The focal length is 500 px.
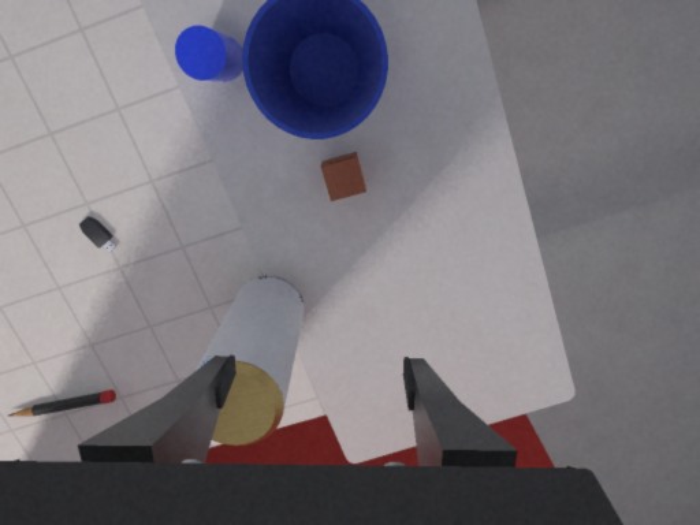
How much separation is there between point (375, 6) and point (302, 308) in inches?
8.35

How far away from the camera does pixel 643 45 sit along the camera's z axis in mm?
1104

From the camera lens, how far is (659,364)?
1.37 m

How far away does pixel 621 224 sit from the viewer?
123.9 centimetres

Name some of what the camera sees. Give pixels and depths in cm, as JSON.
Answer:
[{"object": "cylinder", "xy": [208, 55], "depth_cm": 28.0}, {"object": "cup", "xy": [315, 64], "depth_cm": 32.8}, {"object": "can", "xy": [259, 357], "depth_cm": 26.7}, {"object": "plug", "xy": [97, 234], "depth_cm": 36.5}, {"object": "cube", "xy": [343, 177], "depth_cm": 33.1}, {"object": "pencil", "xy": [67, 404], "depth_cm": 40.8}]

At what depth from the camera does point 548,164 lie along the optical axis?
1.19m

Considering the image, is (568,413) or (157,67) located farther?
(568,413)

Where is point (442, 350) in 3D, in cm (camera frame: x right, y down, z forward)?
(7.4, 7.1, 40.2)

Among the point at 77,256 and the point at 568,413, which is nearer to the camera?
the point at 77,256

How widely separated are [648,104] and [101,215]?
1.21 m

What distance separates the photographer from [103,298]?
1.273 feet

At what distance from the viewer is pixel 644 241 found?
1252 millimetres

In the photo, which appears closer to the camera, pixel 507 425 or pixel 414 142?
pixel 414 142

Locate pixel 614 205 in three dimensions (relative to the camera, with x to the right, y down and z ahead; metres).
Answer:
(0.648, -0.139, 1.223)

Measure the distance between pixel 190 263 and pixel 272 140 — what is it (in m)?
0.11

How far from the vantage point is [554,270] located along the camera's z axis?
4.193 ft

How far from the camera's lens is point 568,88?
3.719 feet

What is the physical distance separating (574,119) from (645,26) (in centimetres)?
23.3
